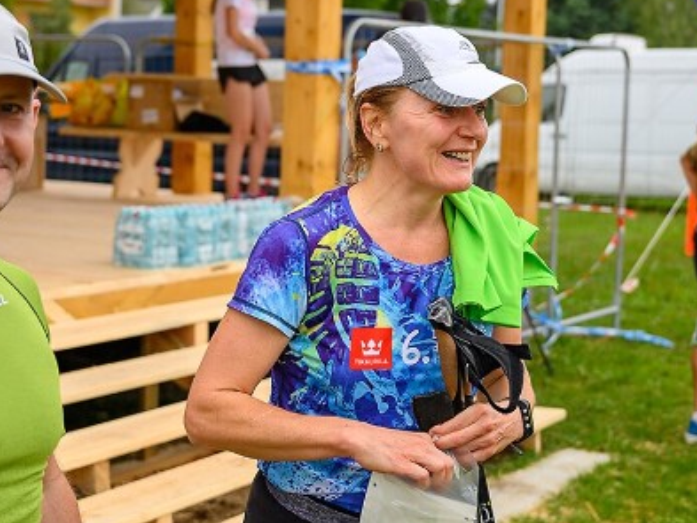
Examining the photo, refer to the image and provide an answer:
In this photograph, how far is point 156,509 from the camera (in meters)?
4.84

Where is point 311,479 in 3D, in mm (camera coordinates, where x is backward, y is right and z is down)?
(-2369, -67, 397)

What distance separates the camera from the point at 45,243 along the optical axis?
7514mm

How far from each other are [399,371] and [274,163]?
12.5 metres

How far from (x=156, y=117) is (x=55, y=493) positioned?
7954 mm

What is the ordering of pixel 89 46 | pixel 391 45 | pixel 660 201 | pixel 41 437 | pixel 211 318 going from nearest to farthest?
pixel 41 437
pixel 391 45
pixel 211 318
pixel 89 46
pixel 660 201

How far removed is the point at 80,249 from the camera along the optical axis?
24.2 ft

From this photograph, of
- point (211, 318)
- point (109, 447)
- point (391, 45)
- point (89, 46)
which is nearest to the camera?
point (391, 45)

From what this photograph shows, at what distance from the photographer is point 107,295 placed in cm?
602

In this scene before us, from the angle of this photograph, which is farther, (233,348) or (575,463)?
(575,463)

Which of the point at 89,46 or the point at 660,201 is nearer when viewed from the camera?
the point at 89,46

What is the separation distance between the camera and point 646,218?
18919 millimetres

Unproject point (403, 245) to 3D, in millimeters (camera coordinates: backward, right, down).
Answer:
(-2356, 101, -29)

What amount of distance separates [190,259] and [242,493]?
138 centimetres

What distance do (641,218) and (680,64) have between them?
112 inches

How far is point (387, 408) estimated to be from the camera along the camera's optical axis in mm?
2326

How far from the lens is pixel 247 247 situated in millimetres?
7092

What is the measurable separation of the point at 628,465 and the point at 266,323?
16.2 feet

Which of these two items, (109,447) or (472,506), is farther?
(109,447)

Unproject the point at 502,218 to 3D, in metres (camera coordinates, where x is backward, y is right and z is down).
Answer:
(-2.47, 0.30, -0.08)

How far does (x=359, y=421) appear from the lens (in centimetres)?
232

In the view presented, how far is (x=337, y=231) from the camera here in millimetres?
2323

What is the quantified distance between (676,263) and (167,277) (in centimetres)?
943
